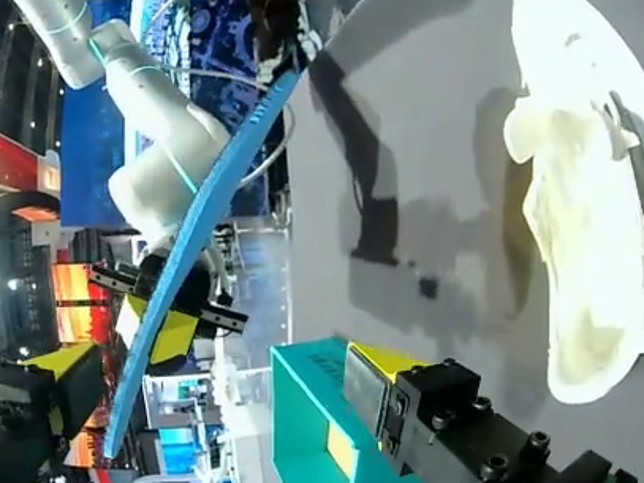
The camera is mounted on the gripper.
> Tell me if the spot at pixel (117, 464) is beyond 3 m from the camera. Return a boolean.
true
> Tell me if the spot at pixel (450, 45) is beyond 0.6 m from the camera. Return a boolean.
false
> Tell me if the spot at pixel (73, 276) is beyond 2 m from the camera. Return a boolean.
true
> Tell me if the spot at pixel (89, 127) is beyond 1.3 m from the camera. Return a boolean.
true
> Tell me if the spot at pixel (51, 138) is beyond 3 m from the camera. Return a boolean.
true
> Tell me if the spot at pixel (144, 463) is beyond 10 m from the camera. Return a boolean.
false
